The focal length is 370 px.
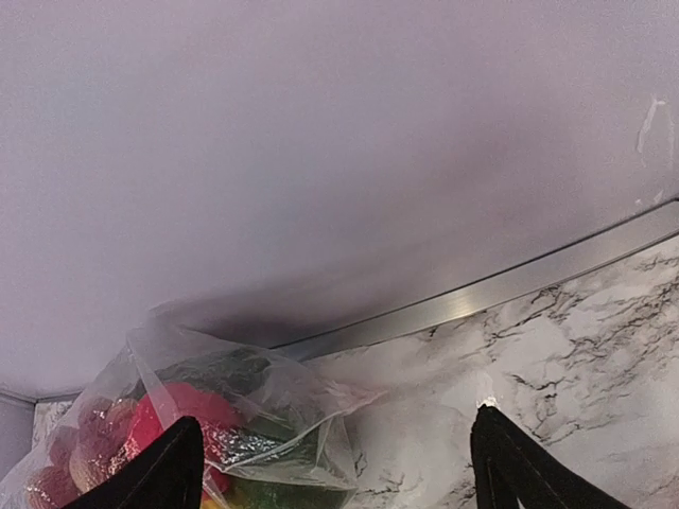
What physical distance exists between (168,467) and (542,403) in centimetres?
18.7

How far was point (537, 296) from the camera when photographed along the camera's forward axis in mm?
195

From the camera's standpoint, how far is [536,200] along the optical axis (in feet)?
0.526

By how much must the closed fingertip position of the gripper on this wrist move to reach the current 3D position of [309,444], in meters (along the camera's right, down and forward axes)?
(-0.012, 0.047, 0.077)

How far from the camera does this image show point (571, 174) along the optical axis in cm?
14.4

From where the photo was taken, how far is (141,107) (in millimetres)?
107

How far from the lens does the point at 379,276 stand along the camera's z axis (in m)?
0.210

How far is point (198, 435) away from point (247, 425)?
0.280 feet

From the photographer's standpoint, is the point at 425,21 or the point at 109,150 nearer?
the point at 425,21

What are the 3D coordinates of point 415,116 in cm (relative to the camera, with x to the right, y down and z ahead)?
(2.9, -4.7, 11.9)

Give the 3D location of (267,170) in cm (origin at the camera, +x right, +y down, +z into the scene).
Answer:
(-2.4, -3.2, 13.8)

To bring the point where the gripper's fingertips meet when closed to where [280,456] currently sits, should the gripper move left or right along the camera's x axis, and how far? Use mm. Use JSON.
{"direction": "left", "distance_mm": 26}

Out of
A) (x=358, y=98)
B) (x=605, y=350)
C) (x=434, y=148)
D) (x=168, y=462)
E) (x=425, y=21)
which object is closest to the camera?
(x=168, y=462)

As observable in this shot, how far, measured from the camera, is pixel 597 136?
125 millimetres

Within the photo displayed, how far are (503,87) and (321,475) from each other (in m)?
0.198

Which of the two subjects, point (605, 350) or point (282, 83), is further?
point (605, 350)

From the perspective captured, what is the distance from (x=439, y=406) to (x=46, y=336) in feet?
1.176

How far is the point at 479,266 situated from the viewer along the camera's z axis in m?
0.207

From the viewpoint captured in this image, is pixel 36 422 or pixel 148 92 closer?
pixel 148 92

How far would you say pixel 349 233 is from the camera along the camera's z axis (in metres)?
0.175

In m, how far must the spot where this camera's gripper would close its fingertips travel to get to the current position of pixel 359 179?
0.097

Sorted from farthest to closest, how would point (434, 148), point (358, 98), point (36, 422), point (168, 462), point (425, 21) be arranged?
point (36, 422) > point (434, 148) > point (358, 98) > point (425, 21) > point (168, 462)

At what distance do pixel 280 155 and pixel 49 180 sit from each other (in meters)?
0.106

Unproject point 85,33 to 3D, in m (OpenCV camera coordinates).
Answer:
(-0.075, -0.066, 0.080)

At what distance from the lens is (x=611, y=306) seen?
0.165 meters

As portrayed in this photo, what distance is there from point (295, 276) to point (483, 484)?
5.80 inches

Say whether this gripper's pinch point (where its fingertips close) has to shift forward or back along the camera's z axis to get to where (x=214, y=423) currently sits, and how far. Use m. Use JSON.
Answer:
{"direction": "forward", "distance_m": 0.068}
